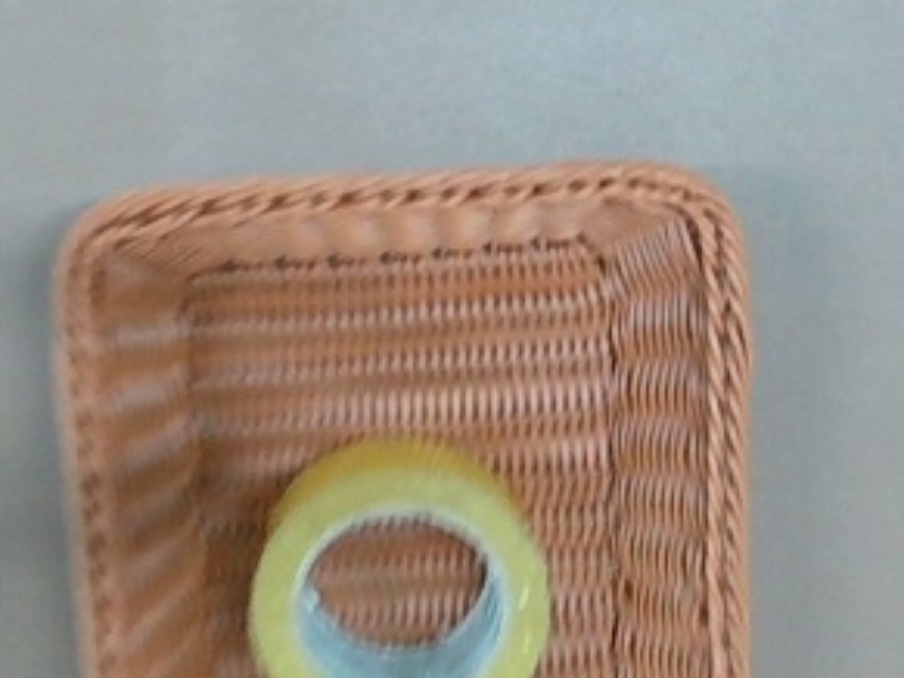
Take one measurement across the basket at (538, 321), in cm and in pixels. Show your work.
Real size ~ 24.5 cm
Edges: (79, 594), (744, 594)
Size in the image = 744 - 79 = 665 px
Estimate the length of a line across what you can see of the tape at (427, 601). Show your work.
Real size ~ 11.0 cm
Edges: (261, 555), (545, 635)
Size in the image = sqrt((545 - 261)**2 + (635 - 555)**2) = 295 px
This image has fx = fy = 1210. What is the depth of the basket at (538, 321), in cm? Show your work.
Depth = focal length * real size / size in the image = 1210 * 24.5 / 665 = 44.6 cm
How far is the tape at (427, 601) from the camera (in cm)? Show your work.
Depth = focal length * real size / size in the image = 1210 * 11.0 / 295 = 45.1 cm
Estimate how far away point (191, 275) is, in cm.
47.6
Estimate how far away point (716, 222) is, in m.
0.43
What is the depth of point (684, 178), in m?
0.42
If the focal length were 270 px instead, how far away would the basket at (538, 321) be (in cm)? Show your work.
Depth = focal length * real size / size in the image = 270 * 24.5 / 665 = 9.9 cm
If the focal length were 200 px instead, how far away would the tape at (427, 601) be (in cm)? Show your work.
Depth = focal length * real size / size in the image = 200 * 11.0 / 295 = 7.5 cm
